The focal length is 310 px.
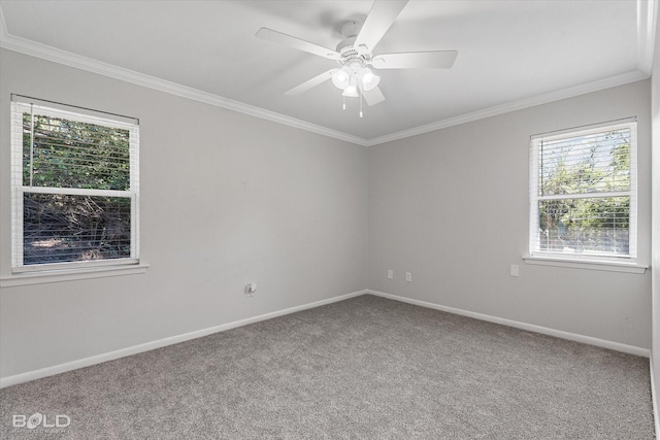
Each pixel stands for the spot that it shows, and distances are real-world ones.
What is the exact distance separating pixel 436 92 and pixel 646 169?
73.4 inches

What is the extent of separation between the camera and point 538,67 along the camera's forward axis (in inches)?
102

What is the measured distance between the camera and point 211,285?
10.7ft

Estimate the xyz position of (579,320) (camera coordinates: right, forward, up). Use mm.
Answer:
(2388, 2990, -969)

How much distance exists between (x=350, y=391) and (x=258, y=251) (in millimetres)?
1950

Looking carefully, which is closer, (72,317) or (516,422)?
(516,422)

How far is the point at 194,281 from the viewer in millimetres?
3125

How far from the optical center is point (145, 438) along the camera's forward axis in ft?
5.56

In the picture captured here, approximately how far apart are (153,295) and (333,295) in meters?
2.37

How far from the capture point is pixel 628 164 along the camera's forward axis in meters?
2.77

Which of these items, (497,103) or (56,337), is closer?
(56,337)

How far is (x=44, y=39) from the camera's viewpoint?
2227 millimetres

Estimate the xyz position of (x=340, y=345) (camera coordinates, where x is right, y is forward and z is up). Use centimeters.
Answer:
(10, 293, -118)

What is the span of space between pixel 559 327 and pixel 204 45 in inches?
160

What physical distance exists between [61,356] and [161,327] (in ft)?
2.33

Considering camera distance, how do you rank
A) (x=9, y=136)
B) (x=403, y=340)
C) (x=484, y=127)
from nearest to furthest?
(x=9, y=136), (x=403, y=340), (x=484, y=127)

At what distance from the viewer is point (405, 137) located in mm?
4434

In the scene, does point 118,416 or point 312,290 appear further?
point 312,290

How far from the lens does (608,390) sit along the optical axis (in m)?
2.16

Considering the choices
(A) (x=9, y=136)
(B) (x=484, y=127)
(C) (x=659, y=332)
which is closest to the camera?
(C) (x=659, y=332)

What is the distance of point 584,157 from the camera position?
9.95 feet

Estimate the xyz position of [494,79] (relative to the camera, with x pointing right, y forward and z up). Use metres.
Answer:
(1.49, 2.82, 1.27)

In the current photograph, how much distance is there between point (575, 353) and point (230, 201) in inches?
141
